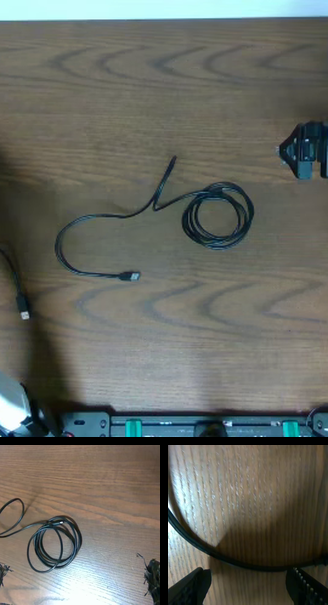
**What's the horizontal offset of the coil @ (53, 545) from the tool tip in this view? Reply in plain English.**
To line the gripper up with the coil @ (53, 545), it needs to move 4.0 centimeters left.

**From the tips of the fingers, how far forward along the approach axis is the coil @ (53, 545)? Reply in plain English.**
The fingertips would come level with the coil @ (53, 545) after a forward move of 21.4 centimeters.

